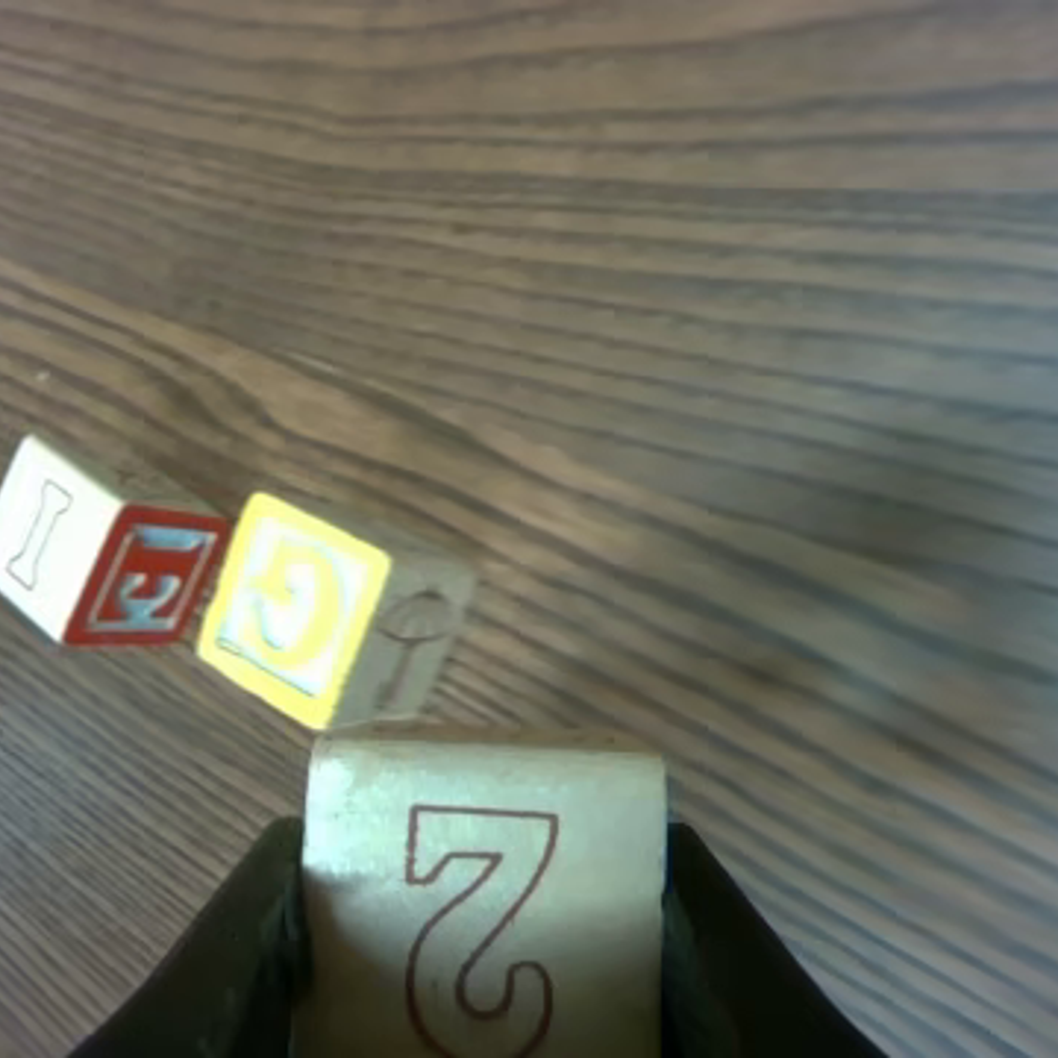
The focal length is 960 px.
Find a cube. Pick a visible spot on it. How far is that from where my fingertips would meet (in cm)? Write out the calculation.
Where the fingertips would meet: pixel (510, 875), depth: about 9.5 cm
Cube: pixel (339, 603), depth: about 14.6 cm
Ahead = object depth - fingertip depth = 14.6 - 9.5 = 5.1 cm
Right of the fingertips: about -2.6 cm
Down from the fingertips: about -2.3 cm
Straight-line distance = sqrt(ahead^2 + right^2 + down^2) = sqrt(5.1^2 + (-2.6)^2 + (-2.3)^2) = 6.2 cm
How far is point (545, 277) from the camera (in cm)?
17.1
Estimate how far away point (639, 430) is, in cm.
16.0
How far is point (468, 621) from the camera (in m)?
0.170
